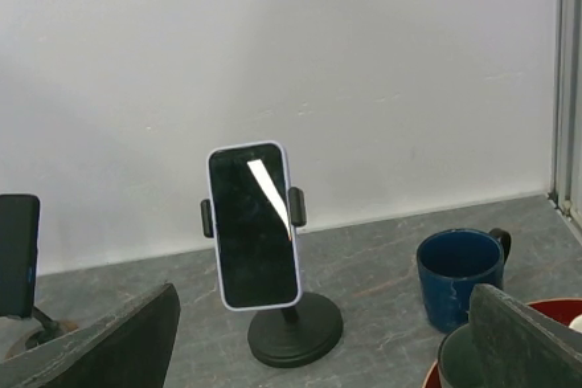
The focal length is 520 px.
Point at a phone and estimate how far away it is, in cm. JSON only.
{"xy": [246, 175], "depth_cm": 46.2}
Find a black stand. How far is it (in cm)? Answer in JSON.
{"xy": [291, 335], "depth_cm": 58.2}
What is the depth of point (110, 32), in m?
0.68
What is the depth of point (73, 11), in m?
0.67
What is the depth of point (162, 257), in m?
0.81
